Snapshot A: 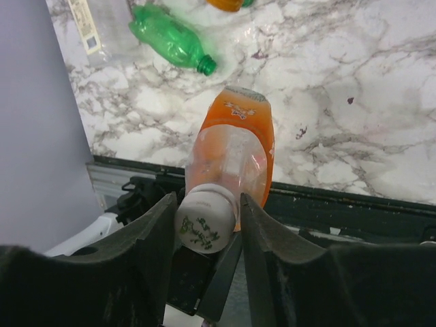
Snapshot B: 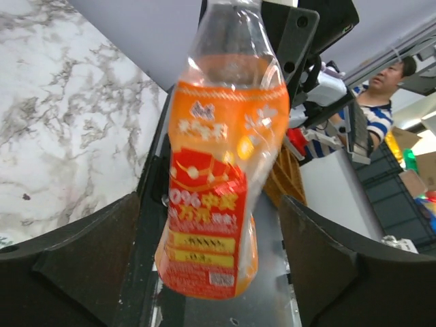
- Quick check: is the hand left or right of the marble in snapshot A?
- Left
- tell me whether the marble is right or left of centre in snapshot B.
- Left
